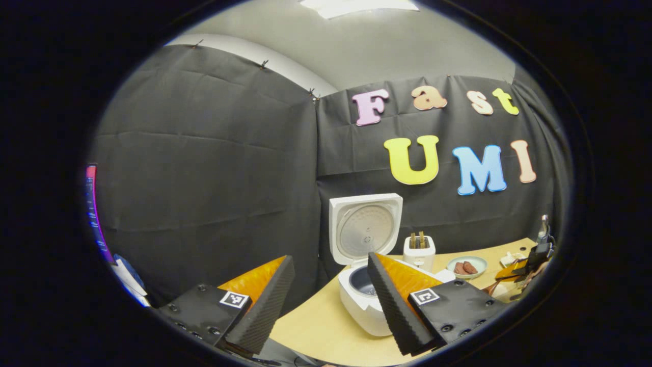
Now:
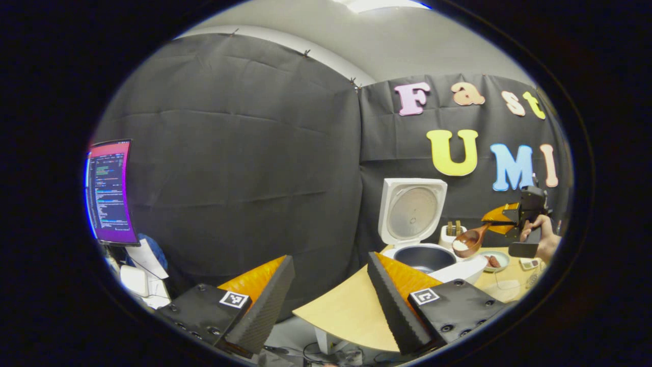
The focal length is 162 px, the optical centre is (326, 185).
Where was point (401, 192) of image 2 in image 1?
[348, 212]
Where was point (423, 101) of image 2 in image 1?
[380, 109]
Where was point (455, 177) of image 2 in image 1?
[416, 185]
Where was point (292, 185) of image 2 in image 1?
[243, 206]
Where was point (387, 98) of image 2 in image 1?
[344, 108]
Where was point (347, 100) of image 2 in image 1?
[303, 112]
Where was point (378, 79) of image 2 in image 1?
[339, 88]
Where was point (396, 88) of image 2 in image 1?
[354, 97]
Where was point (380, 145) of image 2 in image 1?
[337, 158]
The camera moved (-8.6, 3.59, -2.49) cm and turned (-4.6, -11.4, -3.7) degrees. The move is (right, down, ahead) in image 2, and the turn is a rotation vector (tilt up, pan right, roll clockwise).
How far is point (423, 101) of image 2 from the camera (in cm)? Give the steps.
Match in image 1: (380, 109)
Lens distortion: too large to triangulate
Estimated depth ≈ 91.8 cm
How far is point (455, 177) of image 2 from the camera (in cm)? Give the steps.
Match in image 1: (416, 185)
Lens distortion: too large to triangulate
Estimated depth ≈ 76.7 cm
